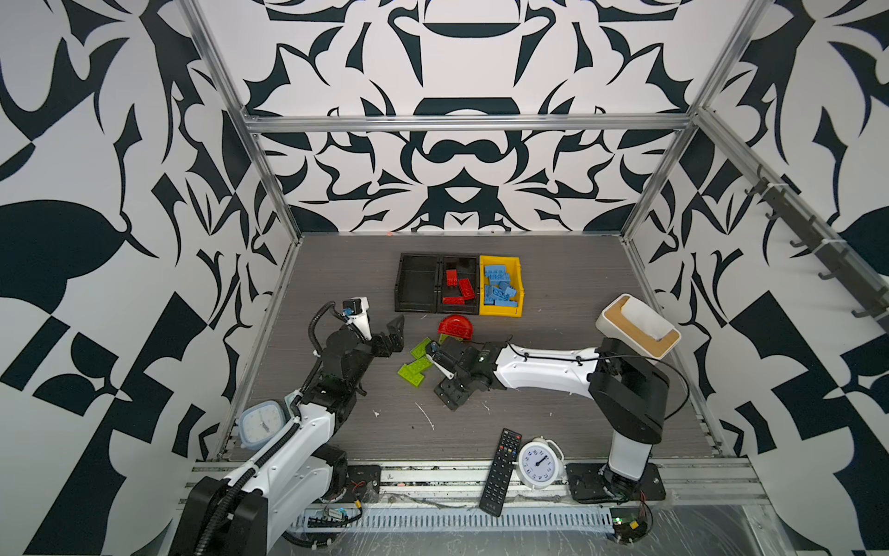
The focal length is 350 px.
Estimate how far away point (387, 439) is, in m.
0.82
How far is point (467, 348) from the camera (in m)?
0.70
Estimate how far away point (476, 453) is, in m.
0.80
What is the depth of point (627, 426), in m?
0.49
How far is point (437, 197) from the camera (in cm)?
117.6
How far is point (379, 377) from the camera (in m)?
0.91
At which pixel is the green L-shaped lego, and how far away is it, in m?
(413, 372), 0.892 m
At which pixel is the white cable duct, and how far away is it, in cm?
(364, 520), 71.6 cm
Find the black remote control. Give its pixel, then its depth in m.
(507, 448), 0.792 m
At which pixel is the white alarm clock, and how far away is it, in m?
(540, 464), 0.758 m
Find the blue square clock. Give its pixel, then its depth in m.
(257, 421), 0.809 m
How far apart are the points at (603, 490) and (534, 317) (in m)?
0.45
